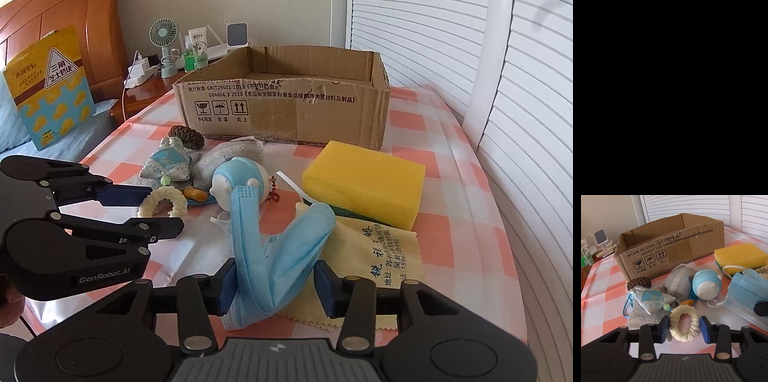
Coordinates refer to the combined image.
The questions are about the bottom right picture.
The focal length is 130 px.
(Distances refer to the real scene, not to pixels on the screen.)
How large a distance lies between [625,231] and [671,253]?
852 mm

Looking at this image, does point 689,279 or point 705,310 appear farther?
point 689,279

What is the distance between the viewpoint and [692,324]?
0.151 m

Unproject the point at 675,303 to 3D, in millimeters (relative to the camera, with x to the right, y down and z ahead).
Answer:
(2, 23, 198)

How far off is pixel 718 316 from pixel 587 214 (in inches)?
39.63

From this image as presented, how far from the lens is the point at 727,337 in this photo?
3.00 inches

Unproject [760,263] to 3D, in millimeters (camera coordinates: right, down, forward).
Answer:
(167, -49, 210)

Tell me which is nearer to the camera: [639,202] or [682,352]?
[682,352]

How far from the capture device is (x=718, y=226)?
0.260m

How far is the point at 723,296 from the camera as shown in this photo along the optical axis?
201 millimetres

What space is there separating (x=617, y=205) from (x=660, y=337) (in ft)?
3.408

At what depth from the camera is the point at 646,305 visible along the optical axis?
0.563 feet

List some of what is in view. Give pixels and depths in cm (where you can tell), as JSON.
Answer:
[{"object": "blue-and-white round plush", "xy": [706, 285], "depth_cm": 17.8}, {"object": "open cardboard box", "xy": [673, 244], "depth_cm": 25.1}, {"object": "yellow sponge", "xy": [740, 256], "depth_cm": 21.9}, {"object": "patterned sachet", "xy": [650, 300], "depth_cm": 18.0}, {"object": "cream knitted ring", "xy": [684, 323]}]

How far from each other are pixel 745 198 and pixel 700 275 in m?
0.392

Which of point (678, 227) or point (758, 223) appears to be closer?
point (758, 223)

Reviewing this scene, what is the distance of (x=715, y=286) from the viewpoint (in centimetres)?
17.7

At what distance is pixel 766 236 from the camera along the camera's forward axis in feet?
1.162

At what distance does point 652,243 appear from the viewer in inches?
9.20
